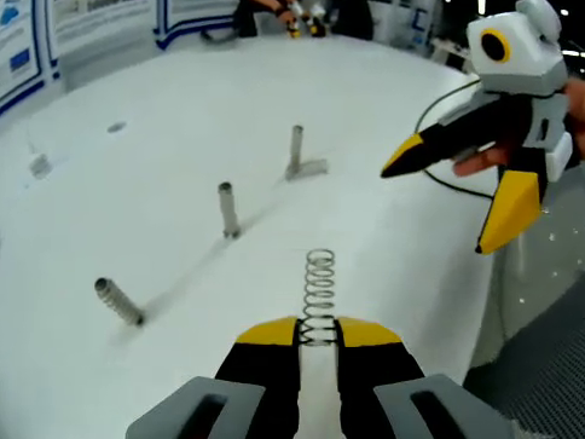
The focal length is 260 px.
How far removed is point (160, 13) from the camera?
1.382 meters

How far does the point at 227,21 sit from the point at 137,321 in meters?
2.721

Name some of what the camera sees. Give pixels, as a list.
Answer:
- spring [318,287]

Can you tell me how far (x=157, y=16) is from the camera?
1.384 meters

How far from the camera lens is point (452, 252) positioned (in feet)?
0.769

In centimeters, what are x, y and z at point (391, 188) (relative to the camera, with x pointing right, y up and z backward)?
(12.2, 3.8, -29.9)

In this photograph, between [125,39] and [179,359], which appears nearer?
[179,359]

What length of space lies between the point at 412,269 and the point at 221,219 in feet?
0.629

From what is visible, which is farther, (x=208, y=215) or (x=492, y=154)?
(x=208, y=215)

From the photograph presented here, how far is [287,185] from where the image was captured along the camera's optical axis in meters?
0.290

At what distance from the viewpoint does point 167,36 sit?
1592 mm

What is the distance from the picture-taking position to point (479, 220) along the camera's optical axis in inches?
10.54

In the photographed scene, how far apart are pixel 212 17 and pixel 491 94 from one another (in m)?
2.577

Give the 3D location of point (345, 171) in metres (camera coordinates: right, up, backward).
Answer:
(0.066, 0.061, -0.315)

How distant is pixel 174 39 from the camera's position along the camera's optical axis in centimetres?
166.1

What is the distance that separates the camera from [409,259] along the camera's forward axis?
8.99 inches

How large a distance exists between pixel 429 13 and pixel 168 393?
11.851 ft
